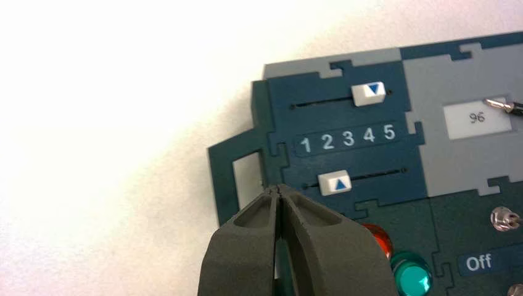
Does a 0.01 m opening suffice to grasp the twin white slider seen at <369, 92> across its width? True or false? False
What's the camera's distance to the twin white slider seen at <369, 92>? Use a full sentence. From the viewpoint of this photo, the twin white slider seen at <369, 92> is 0.173 m away.
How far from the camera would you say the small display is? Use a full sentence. The small display has a depth from the camera of 0.193 m.
